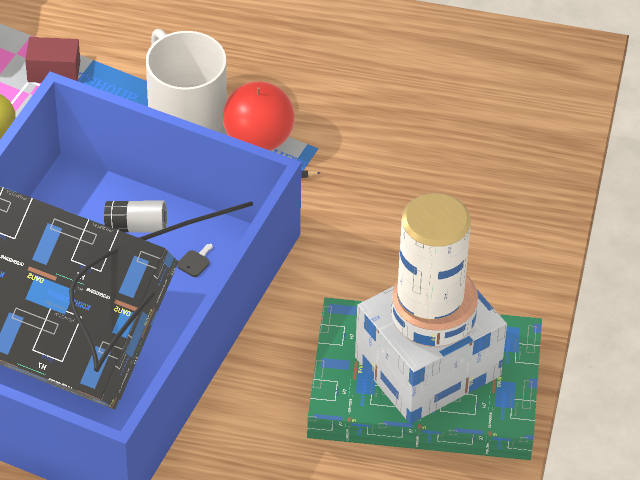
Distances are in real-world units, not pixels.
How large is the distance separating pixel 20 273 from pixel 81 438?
0.218 metres

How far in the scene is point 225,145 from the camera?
2818mm

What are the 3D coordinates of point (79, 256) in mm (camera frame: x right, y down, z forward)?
(-245, 17, 2718)

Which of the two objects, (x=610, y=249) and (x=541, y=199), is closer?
(x=541, y=199)

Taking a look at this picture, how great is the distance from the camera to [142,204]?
2760 millimetres

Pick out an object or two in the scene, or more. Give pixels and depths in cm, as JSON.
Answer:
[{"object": "box", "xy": [423, 366], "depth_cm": 262.9}]

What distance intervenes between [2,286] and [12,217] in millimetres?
73

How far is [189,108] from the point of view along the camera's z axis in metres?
2.932

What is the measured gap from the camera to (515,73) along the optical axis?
305.1 cm

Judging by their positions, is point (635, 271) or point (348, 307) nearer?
point (348, 307)

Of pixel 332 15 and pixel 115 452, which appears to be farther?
pixel 332 15

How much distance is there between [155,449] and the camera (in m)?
2.666

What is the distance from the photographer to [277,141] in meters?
2.933

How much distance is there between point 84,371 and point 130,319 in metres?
0.082

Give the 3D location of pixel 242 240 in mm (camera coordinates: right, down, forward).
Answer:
(-79, 1, 2732)

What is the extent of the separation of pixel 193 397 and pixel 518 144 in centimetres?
51.0

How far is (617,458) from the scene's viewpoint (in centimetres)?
350.3

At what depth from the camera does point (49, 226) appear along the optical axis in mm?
2732
